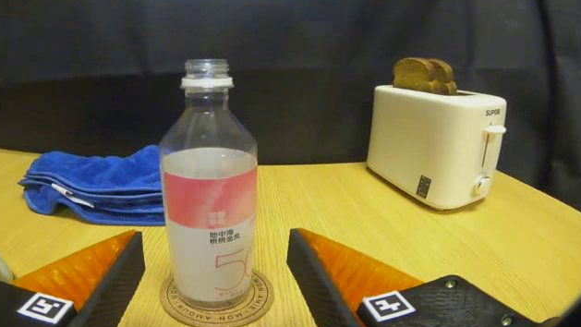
(1) How much distance separates the camera from the spot at [88, 289]?
A. 784 millimeters B. 371 millimeters C. 175 millimeters D. 83 millimeters
Solution: D
(2) Am I right that the spot at [296, 236] is closer to the camera than the spot at [373, 160], or not?
A. No B. Yes
Solution: B
(3) Which has the lower depth value, the spot at [308, 213] or the spot at [322, 88]?
A. the spot at [322, 88] B. the spot at [308, 213]
Solution: B
(4) Is the separation between the spot at [229, 187] and the camera under 310 millimeters?
A. Yes B. No
Solution: A
(5) 300 millimeters: is the spot at [417, 202] farther than that from the camera?
A. No B. Yes
Solution: B
(6) Distance from the spot at [417, 202] to the spot at [322, 88]?
A. 134 millimeters B. 64 millimeters C. 596 millimeters D. 283 millimeters
Solution: D
(7) The spot at [296, 236] from the spot at [88, 289], distance?
A. 70 millimeters B. 100 millimeters
Solution: B
